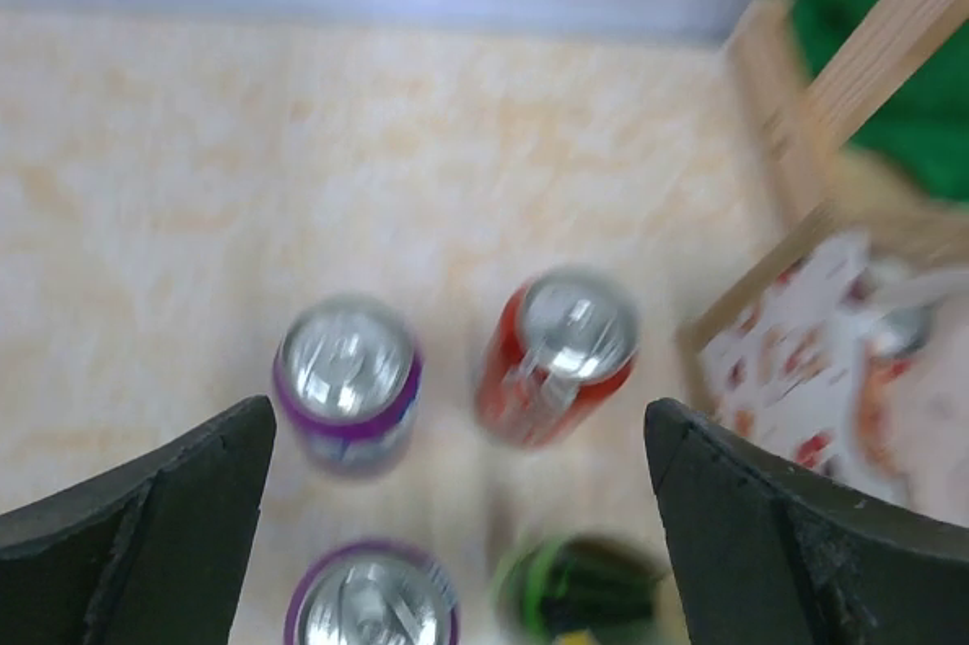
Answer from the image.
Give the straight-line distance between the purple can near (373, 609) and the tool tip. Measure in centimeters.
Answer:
roughly 11.0 centimeters
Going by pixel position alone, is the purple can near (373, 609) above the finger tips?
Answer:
no
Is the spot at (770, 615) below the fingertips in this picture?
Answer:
yes
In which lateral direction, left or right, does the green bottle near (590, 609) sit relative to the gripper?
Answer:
right
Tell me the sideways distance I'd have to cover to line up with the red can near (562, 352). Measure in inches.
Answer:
right: 1.7 inches
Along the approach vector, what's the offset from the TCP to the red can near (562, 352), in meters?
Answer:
roughly 0.089 meters
